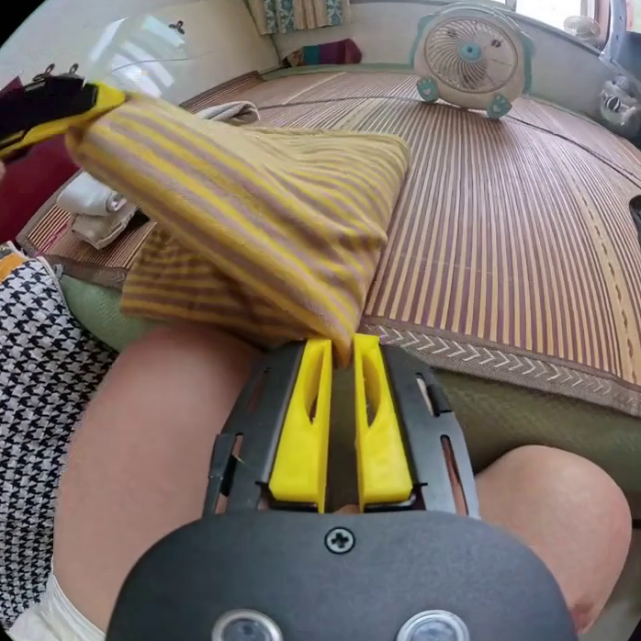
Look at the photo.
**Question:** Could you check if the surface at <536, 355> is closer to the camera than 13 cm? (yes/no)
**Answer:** No

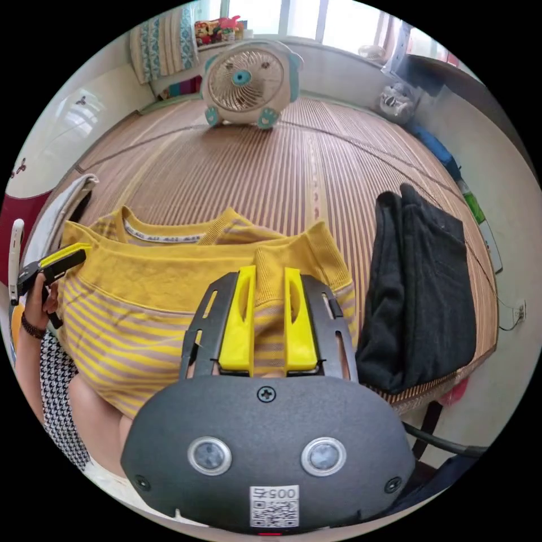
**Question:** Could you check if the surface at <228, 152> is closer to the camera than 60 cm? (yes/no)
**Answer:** Yes

